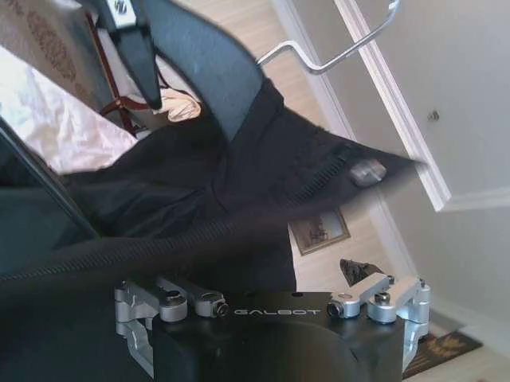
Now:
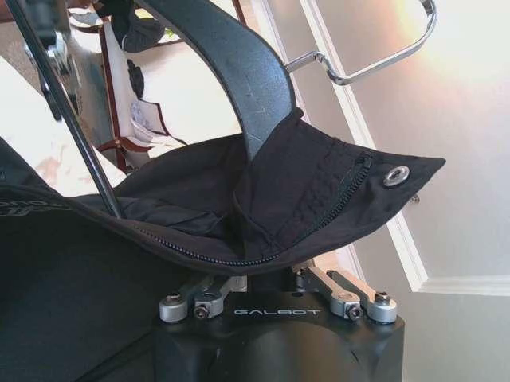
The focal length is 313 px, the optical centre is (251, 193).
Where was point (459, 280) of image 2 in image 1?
[484, 195]
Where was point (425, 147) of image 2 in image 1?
[443, 57]
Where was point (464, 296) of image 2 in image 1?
[490, 210]
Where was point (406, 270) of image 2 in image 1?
[429, 192]
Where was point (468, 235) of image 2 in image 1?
[493, 147]
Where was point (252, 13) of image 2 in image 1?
out of view
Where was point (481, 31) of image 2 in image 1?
out of view
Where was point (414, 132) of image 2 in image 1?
[430, 42]
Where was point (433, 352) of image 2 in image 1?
[459, 266]
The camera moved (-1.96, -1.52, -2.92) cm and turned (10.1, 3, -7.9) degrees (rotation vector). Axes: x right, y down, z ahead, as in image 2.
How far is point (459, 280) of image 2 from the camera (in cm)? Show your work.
In image 1: (484, 195)
Lens distortion: small
With the camera's turn undone = (484, 195) rotated by (-10.1, -3, 7.9) degrees = (459, 280)
Parallax in x = 459 - 459 = 0 px, too small to triangulate
Depth by eye ≈ 226.0 cm
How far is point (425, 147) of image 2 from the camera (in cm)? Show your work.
In image 1: (443, 57)
Lens distortion: small
With the camera's turn undone = (443, 57) rotated by (-10.1, -3, 7.9) degrees = (424, 145)
Parallax in y = 145 - 147 = -2 px, too small to triangulate
Depth by eye ≈ 231.0 cm
